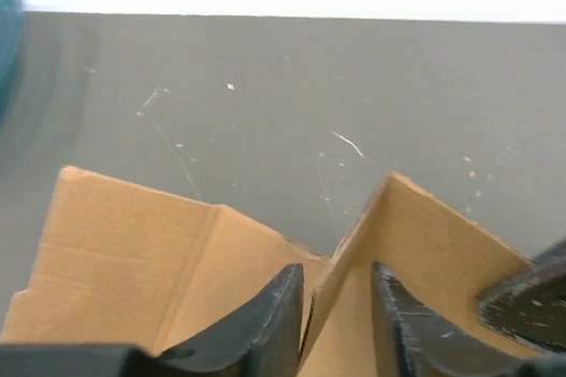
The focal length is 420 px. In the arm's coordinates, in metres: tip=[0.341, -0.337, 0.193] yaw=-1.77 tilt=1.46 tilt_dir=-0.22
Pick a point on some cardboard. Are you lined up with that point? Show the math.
Cardboard: pixel (140, 264)
Spot straight below the gripper: (319, 316)
Error right in the picture: about -0.080 m
Error up in the picture: about 0.018 m
Picture right, in the arm's axes = (cos(yaw), sin(yaw)) = (cos(-1.77), sin(-1.77)) = (-0.198, -0.980)
Picture up, in the arm's axes = (-sin(yaw), cos(yaw)) = (0.980, -0.198)
Move = error right * picture right + error up * picture up = -0.080 * (-0.198, -0.980) + 0.018 * (0.980, -0.198) = (0.033, 0.075) m
Goal = tip + move = (0.341, -0.337) + (0.033, 0.075) = (0.374, -0.262) m
Distance to move = sqrt(0.033^2 + 0.075^2) = 0.082 m
Lined up (within 0.02 m)? 0.082 >= 0.02, so no
